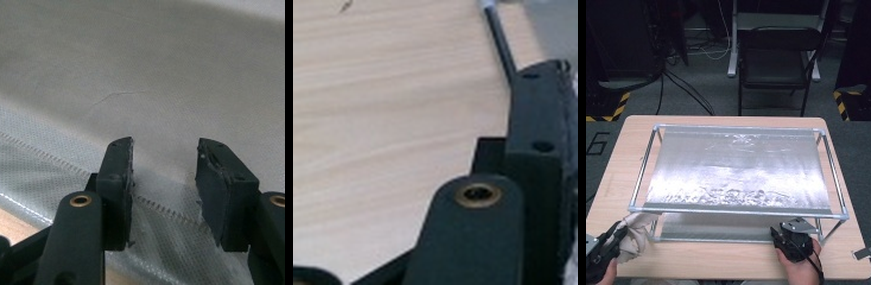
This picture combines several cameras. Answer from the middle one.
Query: What is the depth value of the spot at pixel column 385, row 182? [centimetres] Round it. Leave out the unit.
Result: 30
Query: When you look at this photo, can you tell me which of the two, the spot at pixel column 553, row 275 or the spot at pixel column 426, row 37, is positioned farther away from the camera that took it?
Result: spot at pixel column 426, row 37
Query: What's the as-the-crow-flies distance from the spot at pixel column 563, row 16 to the spot at pixel column 522, row 35? [centimetres] Round it. Leave out the unit.
Result: 4
Query: What depth would a depth sensor at the camera report for the spot at pixel column 522, row 35? [centimetres] Round it. Leave out the unit.
Result: 38
Query: How far apart are the spot at pixel column 426, row 37 and the spot at pixel column 294, row 190 in real space, point to point? [centimetres] Round it. Leave out the unit.
Result: 14
Query: How far from the spot at pixel column 379, row 42 is the spot at pixel column 385, row 182? [centimetres] Round it. Leave out the unit.
Result: 12
Query: distance from camera to the spot at pixel column 563, row 16? [centimetres] Round it. Leave out the unit.
Result: 38
